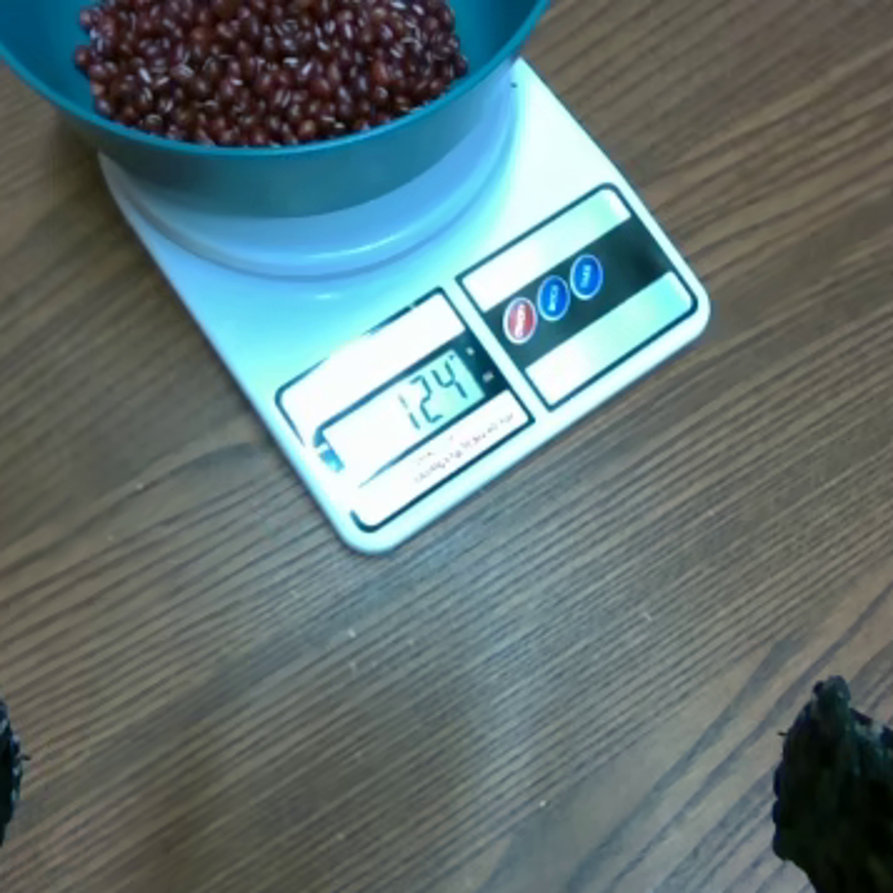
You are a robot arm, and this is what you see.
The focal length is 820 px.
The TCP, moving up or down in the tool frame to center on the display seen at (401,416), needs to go 3.4cm down.
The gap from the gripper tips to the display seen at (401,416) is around 17.6cm.
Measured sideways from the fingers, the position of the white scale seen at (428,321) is 0.5cm right.
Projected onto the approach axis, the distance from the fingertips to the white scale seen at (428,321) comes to 19.2cm.
